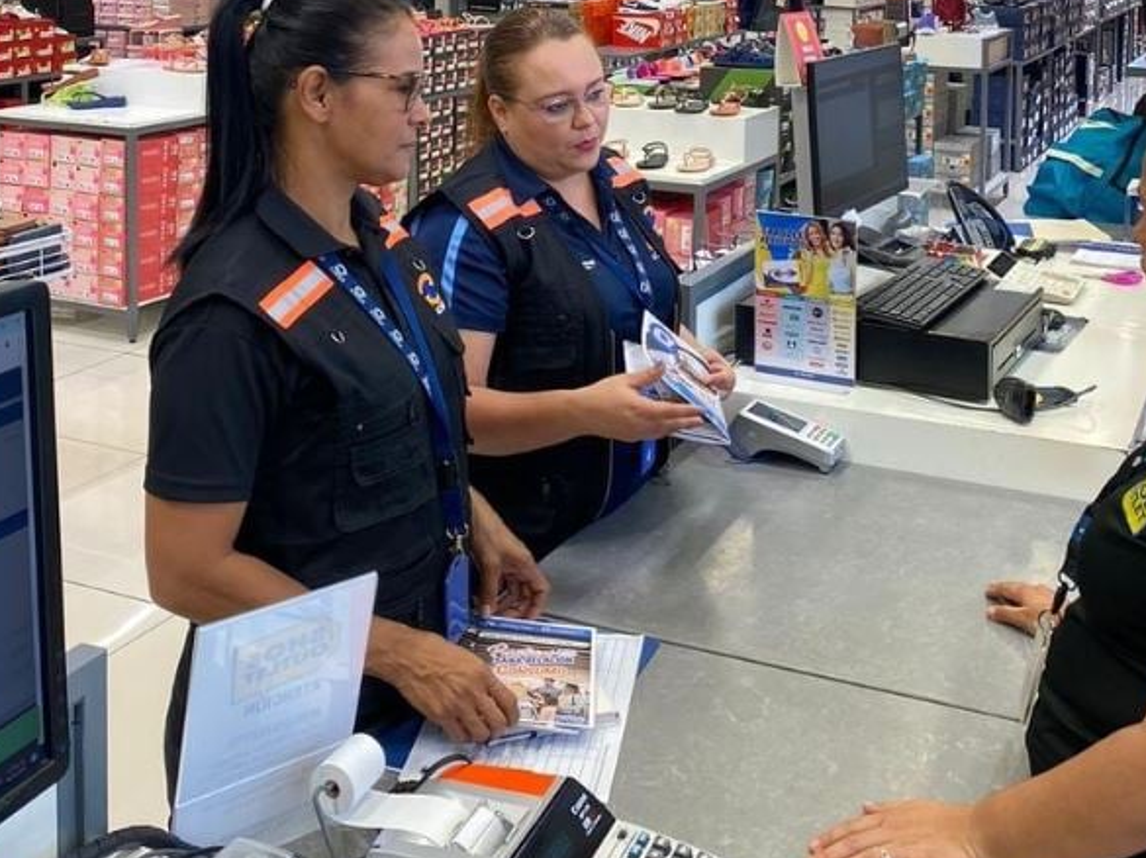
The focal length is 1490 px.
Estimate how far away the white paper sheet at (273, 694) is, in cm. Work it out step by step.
Edges: (303, 593), (271, 845)
True span ≈ 22.7 cm
Apparent span = √((303 − 271)² + (845 − 593)²) = 254 px
Distance = focal length × true span ÷ apparent span = 1490 × 22.7 ÷ 254 = 133.2 cm
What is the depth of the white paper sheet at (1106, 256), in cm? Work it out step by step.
Edges: (1070, 256), (1141, 256)
True span ≈ 20.5 cm
Apparent span = 1141 − 1070 = 71 px
Distance = focal length × true span ÷ apparent span = 1490 × 20.5 ÷ 71 = 430.2 cm
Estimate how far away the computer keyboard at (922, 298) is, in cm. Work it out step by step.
Edges: (860, 321), (960, 261)
True span ≈ 25.1 cm
Apparent span = √((960 − 860)² + (321 − 261)²) = 117 px
Distance = focal length × true span ÷ apparent span = 1490 × 25.1 ÷ 117 = 319.6 cm
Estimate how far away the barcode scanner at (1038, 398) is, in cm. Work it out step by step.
Edges: (996, 384), (1087, 395)
True span ≈ 17.5 cm
Apparent span = √((1087 − 996)² + (395 − 384)²) = 92 px
Distance = focal length × true span ÷ apparent span = 1490 × 17.5 ÷ 92 = 283.4 cm
